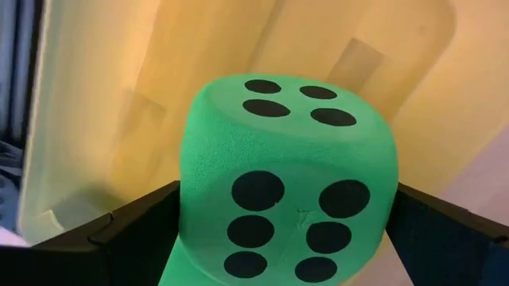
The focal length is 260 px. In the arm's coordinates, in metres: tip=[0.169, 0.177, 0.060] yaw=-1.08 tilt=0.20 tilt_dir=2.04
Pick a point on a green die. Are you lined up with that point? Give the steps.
Green die: at (287, 183)
Going straight down, the gripper lands at: (280, 190)
Gap right in the picture ≈ 0.005 m
Gap up in the picture ≈ 0.018 m
Picture right, in the arm's axes = (cos(yaw), sin(yaw)) = (cos(-1.08), sin(-1.08)) = (0.471, -0.882)
Picture up, in the arm's axes = (-sin(yaw), cos(yaw)) = (0.882, 0.471)
Move = gap right × picture right + gap up × picture up = 0.005 × (0.471, -0.882) + 0.018 × (0.882, 0.471) = (0.018, 0.004) m
Goal = tip + move = (0.169, 0.177) + (0.018, 0.004) = (0.187, 0.181) m
Length of the move = √(0.018² + 0.004²) = 0.018 m
Lined up (within 0.02 m)? 0.018 < 0.02, so yes
